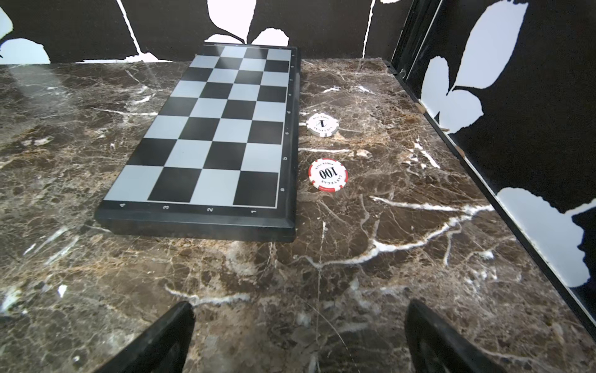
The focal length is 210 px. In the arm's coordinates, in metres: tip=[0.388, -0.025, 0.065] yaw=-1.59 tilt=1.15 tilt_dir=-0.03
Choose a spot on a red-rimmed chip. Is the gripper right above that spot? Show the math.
Red-rimmed chip: pixel (327, 174)
Where the gripper would land: (292, 329)
Gap right in the picture ≈ 0.033 m
Gap up in the picture ≈ 0.124 m
Picture right, in the arm's axes = (cos(yaw), sin(yaw)) = (cos(-1.59), sin(-1.59)) = (-0.019, -1.000)
Picture up, in the arm's axes = (-sin(yaw), cos(yaw)) = (1.000, -0.019)
Move = gap right × picture right + gap up × picture up = 0.033 × (-0.019, -1.000) + 0.124 × (1.000, -0.019) = (0.123, -0.035) m
New position = tip + move = (0.388, -0.025) + (0.123, -0.035) = (0.511, -0.060) m
Distance to move = √(0.123² + (-0.035)²) = 0.128 m
Lined up (within 0.02 m)? 0.128 ≥ 0.02, so no
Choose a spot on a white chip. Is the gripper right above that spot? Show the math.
White chip: pixel (322, 125)
Where the gripper would land: (292, 329)
Gap right in the picture ≈ 0.032 m
Gap up in the picture ≈ 0.197 m
Picture right, in the arm's axes = (cos(yaw), sin(yaw)) = (cos(-1.59), sin(-1.59)) = (-0.019, -1.000)
Picture up, in the arm's axes = (-sin(yaw), cos(yaw)) = (1.000, -0.019)
Move = gap right × picture right + gap up × picture up = 0.032 × (-0.019, -1.000) + 0.197 × (1.000, -0.019) = (0.196, -0.036) m
New position = tip + move = (0.388, -0.025) + (0.196, -0.036) = (0.584, -0.061) m
Distance to move = √(0.196² + (-0.036)²) = 0.199 m
Lined up (within 0.02 m)? 0.199 ≥ 0.02, so no
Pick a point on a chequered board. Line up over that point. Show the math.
Chequered board: pixel (209, 129)
Where the gripper would land: (292, 329)
Gap right in the picture ≈ -0.083 m
Gap up in the picture ≈ 0.145 m
Picture right, in the arm's axes = (cos(yaw), sin(yaw)) = (cos(-1.59), sin(-1.59)) = (-0.019, -1.000)
Picture up, in the arm's axes = (-sin(yaw), cos(yaw)) = (1.000, -0.019)
Move = gap right × picture right + gap up × picture up = -0.083 × (-0.019, -1.000) + 0.145 × (1.000, -0.019) = (0.147, 0.080) m
New position = tip + move = (0.388, -0.025) + (0.147, 0.080) = (0.535, 0.055) m
Distance to move = √(0.147² + 0.080²) = 0.167 m
Already lined up (within 0.02 m)? 0.167 ≥ 0.02, so no
